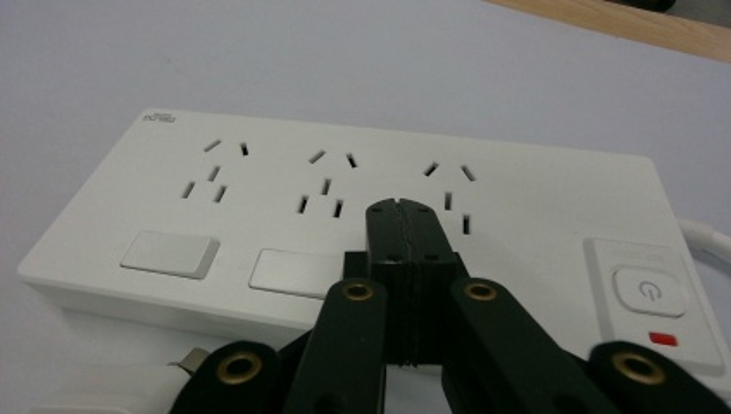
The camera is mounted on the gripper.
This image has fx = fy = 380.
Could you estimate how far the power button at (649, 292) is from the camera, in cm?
Its depth is about 10.7 centimeters.
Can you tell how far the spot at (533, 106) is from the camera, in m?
About 0.199 meters.
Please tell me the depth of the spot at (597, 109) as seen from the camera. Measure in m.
The spot at (597, 109) sits about 0.196 meters away.
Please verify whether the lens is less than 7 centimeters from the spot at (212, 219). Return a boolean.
false
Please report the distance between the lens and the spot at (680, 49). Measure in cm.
Around 26.4 centimeters.
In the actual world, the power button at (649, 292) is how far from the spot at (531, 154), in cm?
Best guess: 6.0 centimeters.
